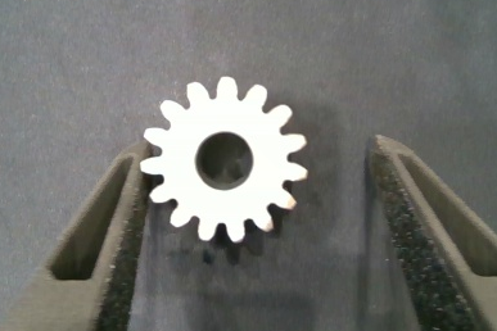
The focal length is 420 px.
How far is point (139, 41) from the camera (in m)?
0.128
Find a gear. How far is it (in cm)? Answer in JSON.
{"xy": [224, 166], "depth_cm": 12.0}
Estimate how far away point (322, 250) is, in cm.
13.0
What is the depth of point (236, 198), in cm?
10.4
